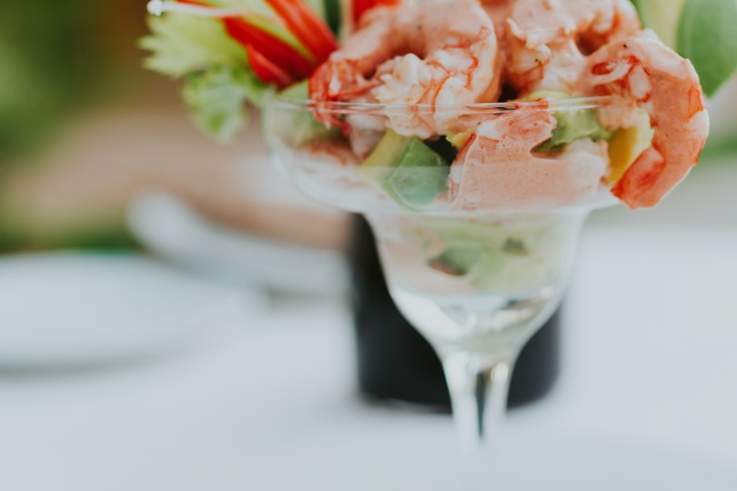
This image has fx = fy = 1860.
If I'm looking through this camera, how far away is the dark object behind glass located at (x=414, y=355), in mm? Depth: 671 mm.
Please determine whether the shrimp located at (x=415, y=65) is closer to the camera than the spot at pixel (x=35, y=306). yep
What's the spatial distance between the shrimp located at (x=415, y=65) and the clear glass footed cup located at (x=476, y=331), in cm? 10 cm
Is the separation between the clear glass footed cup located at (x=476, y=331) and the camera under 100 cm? yep
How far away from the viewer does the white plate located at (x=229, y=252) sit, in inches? The depth is 33 in.
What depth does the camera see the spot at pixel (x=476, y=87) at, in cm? It's 48 cm away.
